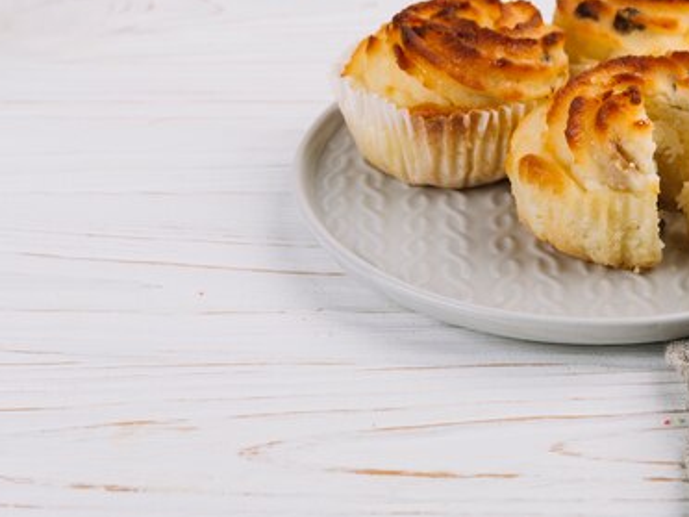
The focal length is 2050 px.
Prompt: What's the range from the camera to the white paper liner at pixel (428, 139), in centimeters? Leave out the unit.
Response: 66.0

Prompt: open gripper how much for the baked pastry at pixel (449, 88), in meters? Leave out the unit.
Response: 0.073

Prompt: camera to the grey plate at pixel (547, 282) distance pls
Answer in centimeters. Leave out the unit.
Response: 61.8

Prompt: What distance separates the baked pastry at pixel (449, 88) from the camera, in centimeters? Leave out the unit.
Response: 66.3

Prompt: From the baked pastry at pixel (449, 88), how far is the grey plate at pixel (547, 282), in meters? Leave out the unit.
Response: 0.081

